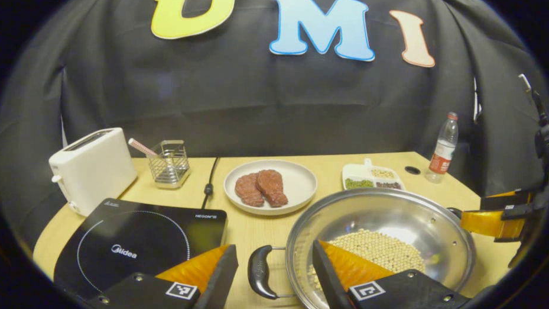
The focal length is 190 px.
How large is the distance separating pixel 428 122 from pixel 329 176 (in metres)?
0.572

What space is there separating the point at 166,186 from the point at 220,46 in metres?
0.495

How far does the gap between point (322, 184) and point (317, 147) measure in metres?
0.227

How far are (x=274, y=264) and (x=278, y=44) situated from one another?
0.643 metres

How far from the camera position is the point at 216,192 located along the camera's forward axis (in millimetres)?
436

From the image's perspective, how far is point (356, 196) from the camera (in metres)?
0.299

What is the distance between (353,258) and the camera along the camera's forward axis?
10.7 cm

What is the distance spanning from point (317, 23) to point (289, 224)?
2.174 ft

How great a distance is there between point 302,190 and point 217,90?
1.402ft

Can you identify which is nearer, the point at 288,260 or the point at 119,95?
the point at 288,260

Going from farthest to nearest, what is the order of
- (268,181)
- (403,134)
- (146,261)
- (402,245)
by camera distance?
1. (403,134)
2. (268,181)
3. (402,245)
4. (146,261)

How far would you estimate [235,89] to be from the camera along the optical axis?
0.559 meters

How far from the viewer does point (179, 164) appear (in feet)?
1.582

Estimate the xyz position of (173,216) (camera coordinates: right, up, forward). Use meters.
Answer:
(-0.173, -0.121, 0.275)

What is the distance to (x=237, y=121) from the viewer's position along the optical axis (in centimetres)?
60.8

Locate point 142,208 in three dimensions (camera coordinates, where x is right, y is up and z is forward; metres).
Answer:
(-0.253, -0.117, 0.285)

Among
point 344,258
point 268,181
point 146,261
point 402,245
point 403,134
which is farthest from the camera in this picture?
point 403,134

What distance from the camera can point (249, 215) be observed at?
0.359 meters

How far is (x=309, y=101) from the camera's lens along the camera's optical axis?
591 millimetres

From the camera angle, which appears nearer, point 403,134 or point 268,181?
point 268,181

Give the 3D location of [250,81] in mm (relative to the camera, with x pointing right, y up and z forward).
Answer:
(-75, 261, 553)

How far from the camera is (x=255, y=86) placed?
0.560 metres

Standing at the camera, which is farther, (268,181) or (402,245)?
(268,181)
